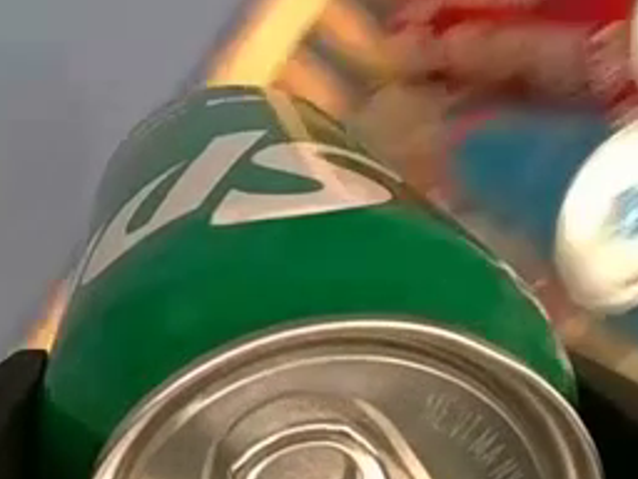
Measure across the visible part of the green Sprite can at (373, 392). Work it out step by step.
True span ≈ 5.0 cm
Edges: (46, 392), (569, 392)
Span in pixels = 569 - 46 = 523 px
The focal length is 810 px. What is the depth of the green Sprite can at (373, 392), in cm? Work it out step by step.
Depth = focal length × true span / span in pixels = 810 × 5.0 / 523 = 7.7 cm
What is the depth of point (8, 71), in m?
0.27
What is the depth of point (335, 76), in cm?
32.0
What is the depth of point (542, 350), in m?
0.08
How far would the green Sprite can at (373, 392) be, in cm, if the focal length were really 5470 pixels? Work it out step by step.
Depth = focal length × true span / span in pixels = 5470 × 5.0 / 523 = 52.3 cm
